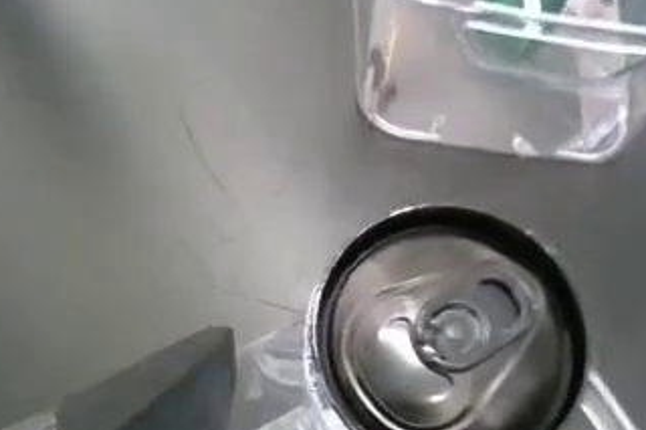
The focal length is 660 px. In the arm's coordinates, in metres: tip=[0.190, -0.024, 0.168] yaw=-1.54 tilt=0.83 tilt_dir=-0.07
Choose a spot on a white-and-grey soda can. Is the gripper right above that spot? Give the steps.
White-and-grey soda can: pixel (451, 342)
Going straight down, the gripper lands at: (443, 385)
Offset right in the picture ~ 0.002 m
Offset up in the picture ~ 0.009 m
Picture right, in the arm's axes = (cos(yaw), sin(yaw)) = (cos(-1.54), sin(-1.54)) = (0.031, -1.000)
Picture up, in the arm's axes = (-sin(yaw), cos(yaw)) = (1.000, 0.031)
Move = offset right * picture right + offset up * picture up = 0.002 * (0.031, -1.000) + 0.009 * (1.000, 0.031) = (0.009, -0.002) m
Target = tip + move = (0.190, -0.024) + (0.009, -0.002) = (0.199, -0.026) m
Distance to move = sqrt(0.009**2 + (-0.002)**2) = 0.009 m
Lined up (within 0.02 m)? 0.009 < 0.02, so yes
